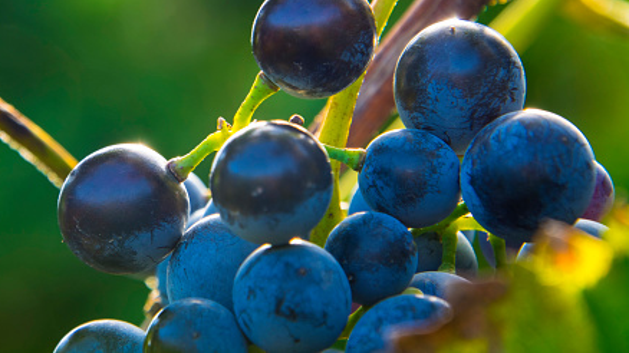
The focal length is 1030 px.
What's the grape at column 457, row 81's width? Tell me briefly.
About 1.4 cm across.

Confirm or deny: the dark purple grape at column 527, row 174 is wider than 3 cm.
no

Could you estimate how far the grape stem at column 382, row 15 is from the camera? Tell me briefly.
Depth: 11.8 cm.

Please report the distance between the lens and the dark purple grape at column 527, row 174. Answer in a sentence.
It's roughly 10.2 cm from the lens.

